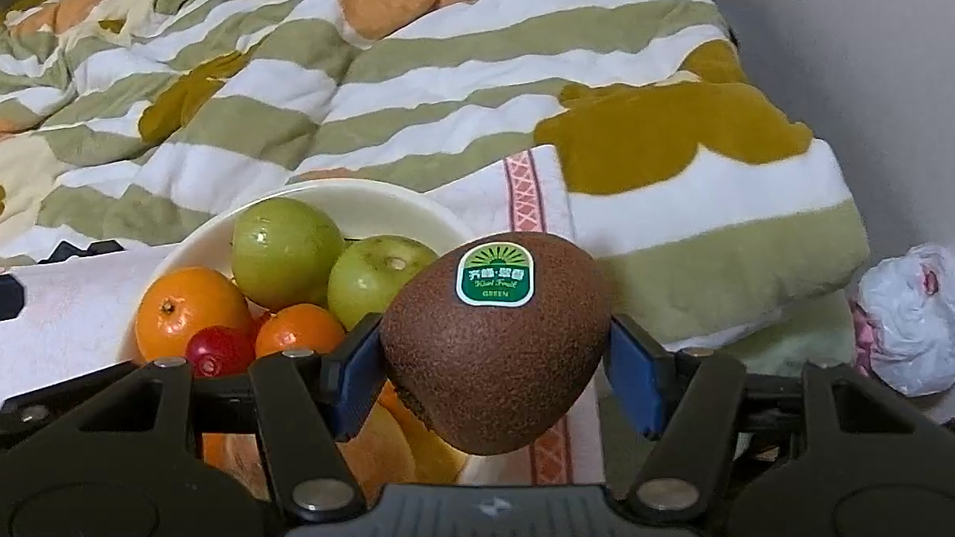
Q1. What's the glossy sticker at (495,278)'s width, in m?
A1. Roughly 0.018 metres

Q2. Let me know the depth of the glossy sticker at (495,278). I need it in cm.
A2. Roughly 12.8 centimetres

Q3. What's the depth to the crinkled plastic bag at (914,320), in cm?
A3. Roughly 48.0 centimetres

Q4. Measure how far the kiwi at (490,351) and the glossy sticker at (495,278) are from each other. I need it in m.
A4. Roughly 0.017 metres

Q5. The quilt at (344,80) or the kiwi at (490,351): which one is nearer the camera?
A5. The kiwi

